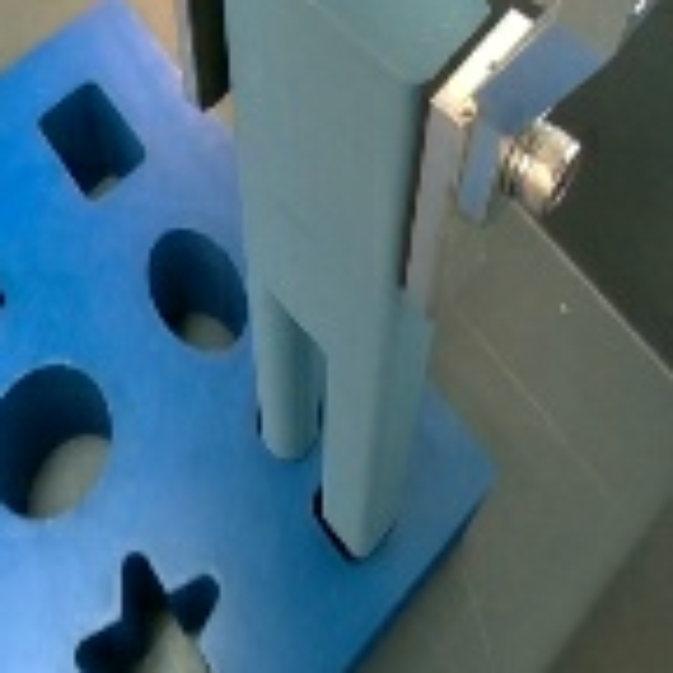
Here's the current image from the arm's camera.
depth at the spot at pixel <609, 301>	34.1 centimeters
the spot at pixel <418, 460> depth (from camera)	25.4 centimeters
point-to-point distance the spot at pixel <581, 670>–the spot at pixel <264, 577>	11.9 centimeters
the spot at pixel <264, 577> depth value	23.5 centimeters
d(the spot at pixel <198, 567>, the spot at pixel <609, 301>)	21.1 centimeters
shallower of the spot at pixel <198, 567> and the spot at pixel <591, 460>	the spot at pixel <198, 567>
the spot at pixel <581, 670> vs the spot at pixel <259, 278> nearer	the spot at pixel <259, 278>
